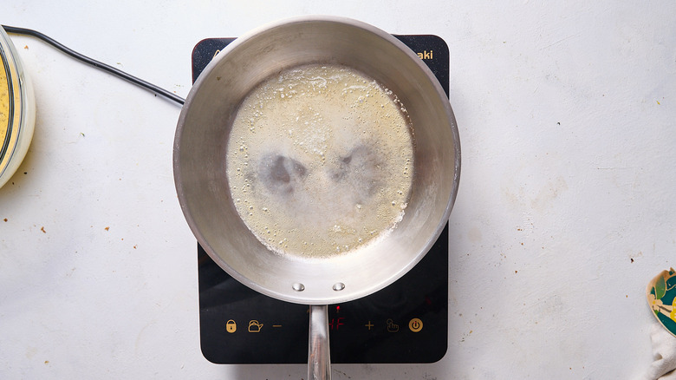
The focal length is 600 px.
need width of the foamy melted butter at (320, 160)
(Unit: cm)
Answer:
20.0 centimeters
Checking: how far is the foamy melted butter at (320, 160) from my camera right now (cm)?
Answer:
61.9 centimeters
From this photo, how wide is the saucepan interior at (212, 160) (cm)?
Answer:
27.6 centimeters
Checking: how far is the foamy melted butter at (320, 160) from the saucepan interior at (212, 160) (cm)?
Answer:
10.9 centimeters
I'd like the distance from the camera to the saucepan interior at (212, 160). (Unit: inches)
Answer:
23.9 inches
